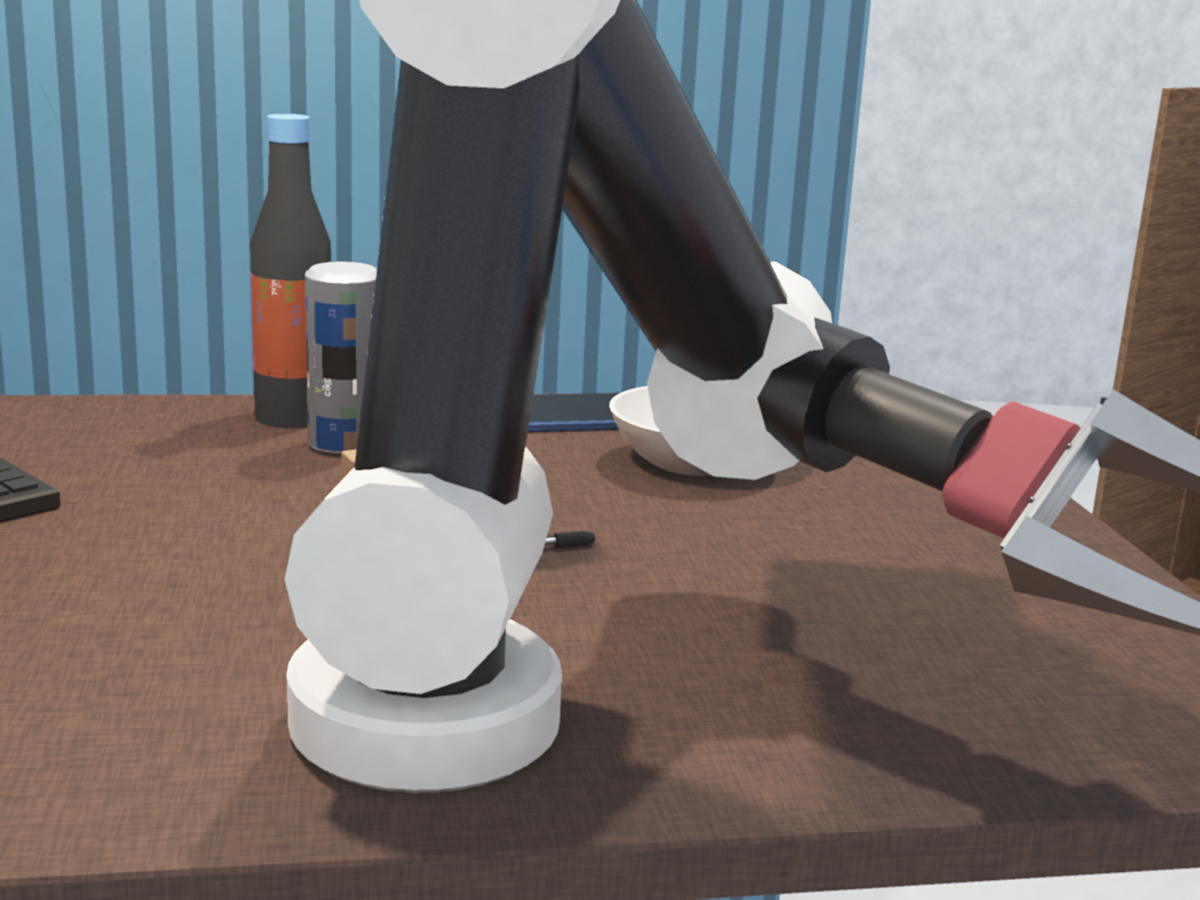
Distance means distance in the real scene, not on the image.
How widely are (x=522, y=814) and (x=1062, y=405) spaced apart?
4280mm

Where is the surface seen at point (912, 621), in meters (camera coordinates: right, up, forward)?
(0.181, -0.099, 0.860)

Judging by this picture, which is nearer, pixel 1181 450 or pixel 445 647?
pixel 445 647

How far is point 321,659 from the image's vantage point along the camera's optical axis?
0.704m

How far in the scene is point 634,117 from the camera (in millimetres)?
638

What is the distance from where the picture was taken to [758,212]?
155.2 centimetres

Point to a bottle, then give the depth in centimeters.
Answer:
(282, 275), 110.1 centimeters

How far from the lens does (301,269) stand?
1.102 m

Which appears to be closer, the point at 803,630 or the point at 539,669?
the point at 539,669

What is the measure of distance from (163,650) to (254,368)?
0.398 m

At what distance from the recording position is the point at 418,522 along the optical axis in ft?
2.062

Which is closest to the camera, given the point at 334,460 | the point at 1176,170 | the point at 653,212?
the point at 653,212

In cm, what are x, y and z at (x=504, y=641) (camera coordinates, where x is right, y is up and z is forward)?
(-4.5, -9.0, 69.9)

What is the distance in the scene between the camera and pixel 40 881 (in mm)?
591

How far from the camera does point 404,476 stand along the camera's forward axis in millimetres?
635

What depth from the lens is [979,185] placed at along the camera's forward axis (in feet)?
14.596

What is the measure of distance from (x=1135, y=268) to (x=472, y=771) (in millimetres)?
1983

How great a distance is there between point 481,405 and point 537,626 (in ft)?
0.756

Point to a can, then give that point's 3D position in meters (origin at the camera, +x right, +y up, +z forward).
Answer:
(336, 351), at (-0.187, 0.070, 1.054)
